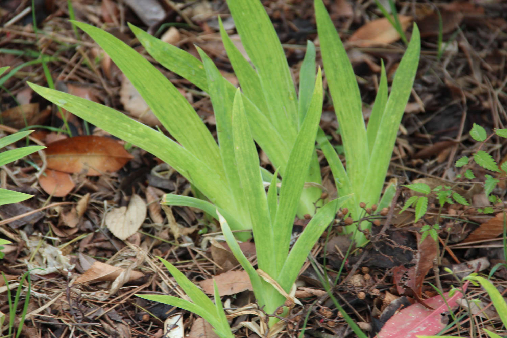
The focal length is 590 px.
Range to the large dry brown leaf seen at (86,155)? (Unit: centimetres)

60.6 centimetres

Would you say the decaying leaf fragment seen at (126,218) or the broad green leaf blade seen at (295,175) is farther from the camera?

the decaying leaf fragment

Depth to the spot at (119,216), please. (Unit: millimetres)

572 millimetres

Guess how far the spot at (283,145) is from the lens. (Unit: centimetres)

52.6 centimetres

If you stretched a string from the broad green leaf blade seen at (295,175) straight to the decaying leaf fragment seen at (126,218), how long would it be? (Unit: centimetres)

19.8 centimetres

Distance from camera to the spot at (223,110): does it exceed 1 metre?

no

